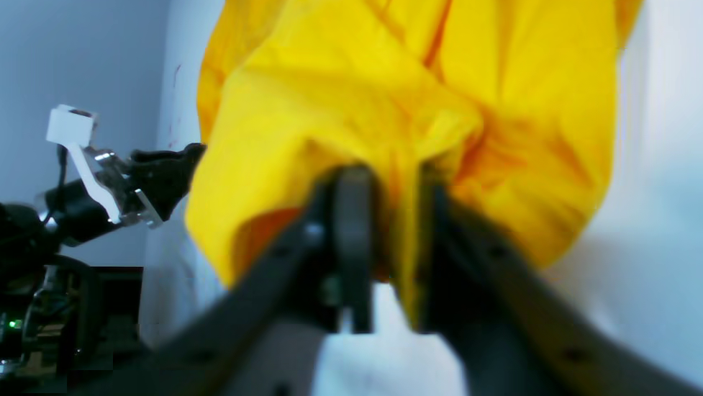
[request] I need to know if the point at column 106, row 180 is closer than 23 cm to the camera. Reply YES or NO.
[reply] NO
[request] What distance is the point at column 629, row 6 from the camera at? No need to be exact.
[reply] 12 cm
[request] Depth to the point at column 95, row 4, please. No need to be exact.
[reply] 93 cm
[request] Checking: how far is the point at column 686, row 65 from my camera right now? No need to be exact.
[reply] 11 cm
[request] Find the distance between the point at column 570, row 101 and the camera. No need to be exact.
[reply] 12 cm
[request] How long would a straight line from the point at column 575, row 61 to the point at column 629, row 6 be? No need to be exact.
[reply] 3 cm
